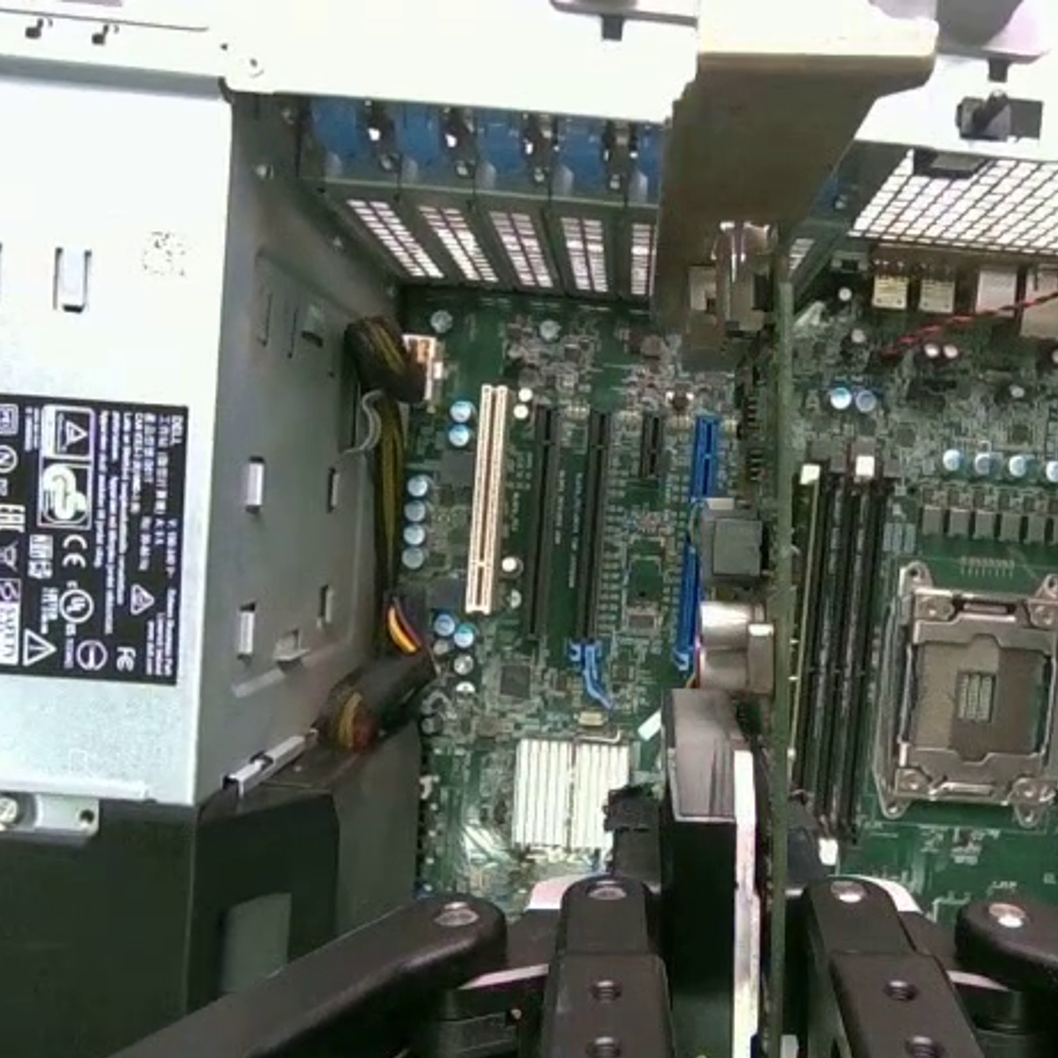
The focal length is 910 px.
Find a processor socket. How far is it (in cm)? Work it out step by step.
Location: (976, 664)
Edges: (965, 801), (982, 595)
Size in pixels = √((982 − 965)² + (801 − 595)²) = 207 px
True size ≈ 8.2 cm
Distance = focal length × true size / size in pixels = 910 × 8.2 / 207 = 36.0 cm
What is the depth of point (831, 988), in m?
0.09
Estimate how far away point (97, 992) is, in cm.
21.0
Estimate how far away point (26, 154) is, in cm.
20.1
